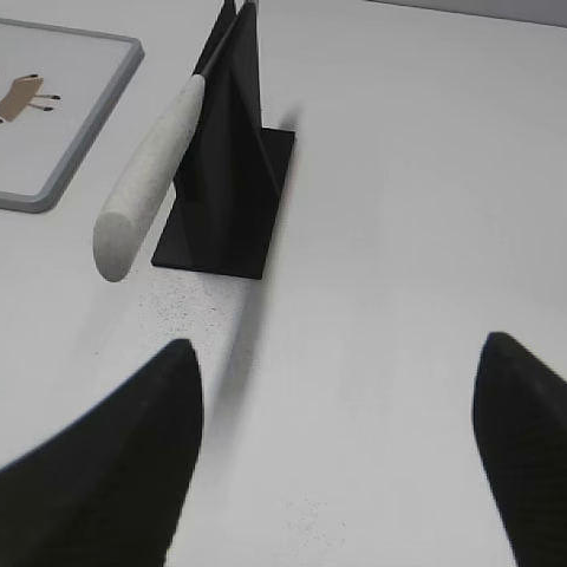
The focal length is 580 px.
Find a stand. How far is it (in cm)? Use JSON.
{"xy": [234, 177], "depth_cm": 41.2}
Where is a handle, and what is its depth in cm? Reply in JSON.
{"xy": [151, 177], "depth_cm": 26.3}
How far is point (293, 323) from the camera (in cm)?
39.7
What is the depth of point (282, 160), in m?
0.485
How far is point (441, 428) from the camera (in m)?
0.362
